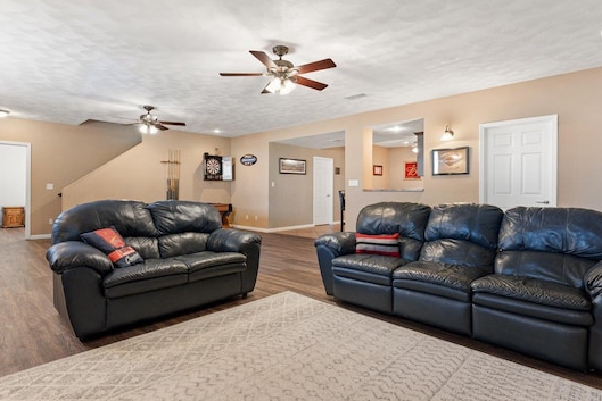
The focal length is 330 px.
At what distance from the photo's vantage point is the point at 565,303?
7.17ft

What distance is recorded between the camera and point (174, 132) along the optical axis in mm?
8784

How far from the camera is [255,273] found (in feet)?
11.9

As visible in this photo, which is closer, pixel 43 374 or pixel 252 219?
pixel 43 374

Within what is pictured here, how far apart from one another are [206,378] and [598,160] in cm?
511

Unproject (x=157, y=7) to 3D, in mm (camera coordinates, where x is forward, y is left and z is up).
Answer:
(2769, 1218, 1644)

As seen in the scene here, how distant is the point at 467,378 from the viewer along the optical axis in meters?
2.08

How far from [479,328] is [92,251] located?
3.07m

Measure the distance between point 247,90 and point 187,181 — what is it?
4.81 meters

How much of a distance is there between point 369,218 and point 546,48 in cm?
269

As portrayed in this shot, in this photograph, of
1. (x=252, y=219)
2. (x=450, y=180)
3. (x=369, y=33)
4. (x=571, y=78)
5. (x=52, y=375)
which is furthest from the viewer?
(x=252, y=219)

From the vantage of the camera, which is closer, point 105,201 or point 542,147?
point 105,201

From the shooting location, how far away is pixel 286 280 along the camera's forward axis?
4.31 meters

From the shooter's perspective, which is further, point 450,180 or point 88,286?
point 450,180

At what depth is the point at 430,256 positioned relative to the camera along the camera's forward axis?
325 cm

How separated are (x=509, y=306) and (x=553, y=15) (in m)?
2.59

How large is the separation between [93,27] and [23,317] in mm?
2756

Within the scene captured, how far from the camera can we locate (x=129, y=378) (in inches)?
81.1

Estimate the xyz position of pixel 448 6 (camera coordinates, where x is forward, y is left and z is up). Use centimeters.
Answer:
(279, -125, 165)

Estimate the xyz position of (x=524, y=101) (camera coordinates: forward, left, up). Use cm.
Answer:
(477, -319, 142)

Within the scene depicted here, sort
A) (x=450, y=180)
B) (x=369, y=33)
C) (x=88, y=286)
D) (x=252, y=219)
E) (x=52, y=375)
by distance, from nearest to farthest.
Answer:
(x=52, y=375)
(x=88, y=286)
(x=369, y=33)
(x=450, y=180)
(x=252, y=219)

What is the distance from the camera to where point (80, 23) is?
9.89ft

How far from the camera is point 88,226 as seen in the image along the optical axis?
10.3 ft
